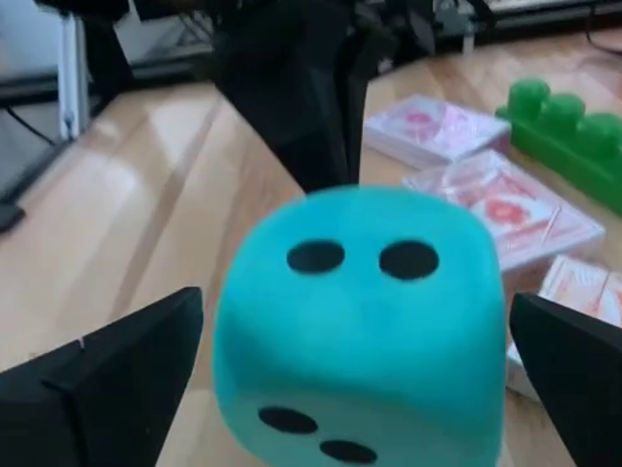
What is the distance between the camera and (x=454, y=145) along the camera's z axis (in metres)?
0.283

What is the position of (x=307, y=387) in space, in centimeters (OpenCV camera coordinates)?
(-0.1, 3.6, 9.8)

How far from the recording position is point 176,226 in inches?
11.39

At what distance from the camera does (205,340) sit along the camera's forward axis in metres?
0.211

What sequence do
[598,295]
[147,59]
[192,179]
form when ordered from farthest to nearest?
[147,59], [192,179], [598,295]

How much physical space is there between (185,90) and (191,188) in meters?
0.226

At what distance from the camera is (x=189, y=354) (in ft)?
0.326

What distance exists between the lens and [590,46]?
0.426 meters

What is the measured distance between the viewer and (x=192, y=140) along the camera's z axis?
1.278 ft

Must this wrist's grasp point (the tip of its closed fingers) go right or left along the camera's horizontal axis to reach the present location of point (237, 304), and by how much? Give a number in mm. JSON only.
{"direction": "left", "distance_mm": 33}

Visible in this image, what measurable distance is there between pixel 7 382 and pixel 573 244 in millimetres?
220

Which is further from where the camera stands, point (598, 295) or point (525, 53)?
point (525, 53)

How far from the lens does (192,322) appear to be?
0.331ft

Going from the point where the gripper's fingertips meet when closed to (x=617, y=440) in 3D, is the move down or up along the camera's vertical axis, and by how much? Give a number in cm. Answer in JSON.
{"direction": "down", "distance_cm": 1.8}

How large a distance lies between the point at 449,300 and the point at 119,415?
7.6cm

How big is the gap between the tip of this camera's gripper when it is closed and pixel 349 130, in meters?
0.085

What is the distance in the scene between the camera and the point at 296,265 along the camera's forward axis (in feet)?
0.400

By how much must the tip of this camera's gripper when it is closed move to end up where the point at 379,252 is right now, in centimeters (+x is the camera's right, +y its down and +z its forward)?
(0.7, -1.4, 1.1)

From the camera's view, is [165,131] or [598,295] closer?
[598,295]

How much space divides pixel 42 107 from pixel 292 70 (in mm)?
499

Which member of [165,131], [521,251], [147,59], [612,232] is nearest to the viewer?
[521,251]

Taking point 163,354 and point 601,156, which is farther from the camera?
point 601,156

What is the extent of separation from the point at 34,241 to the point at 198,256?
0.132 meters

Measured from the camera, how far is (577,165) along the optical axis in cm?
25.0

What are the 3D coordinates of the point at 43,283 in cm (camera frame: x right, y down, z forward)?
(-16.6, 3.1, 26.2)

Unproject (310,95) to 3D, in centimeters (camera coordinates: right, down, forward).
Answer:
(0.0, -5.0, 15.4)

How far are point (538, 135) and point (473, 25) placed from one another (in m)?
0.247
